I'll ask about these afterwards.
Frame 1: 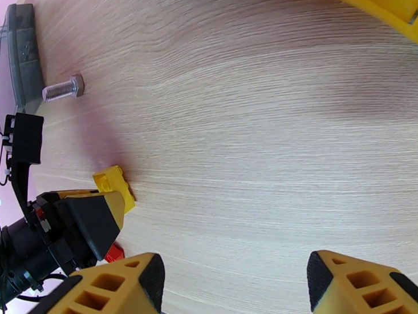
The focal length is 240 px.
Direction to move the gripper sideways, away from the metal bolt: right.
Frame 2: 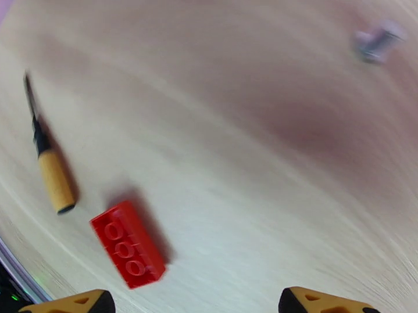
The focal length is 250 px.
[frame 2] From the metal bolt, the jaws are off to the left as seen in the photo.
